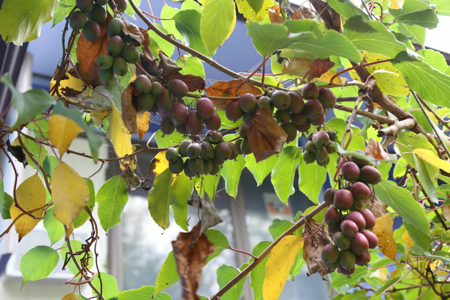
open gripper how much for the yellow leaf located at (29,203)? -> Just about 4.0 centimeters.
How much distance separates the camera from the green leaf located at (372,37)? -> 58.4 centimeters, roughly.
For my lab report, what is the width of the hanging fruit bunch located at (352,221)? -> About 6.1 centimeters across.
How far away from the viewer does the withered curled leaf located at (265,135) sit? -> Depth: 49.7 centimeters.
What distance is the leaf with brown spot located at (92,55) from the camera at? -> I'd say 56.5 centimeters.
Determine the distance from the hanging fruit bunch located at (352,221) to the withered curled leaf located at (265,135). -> They're about 14.7 centimeters apart.
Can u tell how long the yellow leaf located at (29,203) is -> 8.8 centimeters, roughly.
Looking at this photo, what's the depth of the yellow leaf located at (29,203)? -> 57.3 centimeters or so.
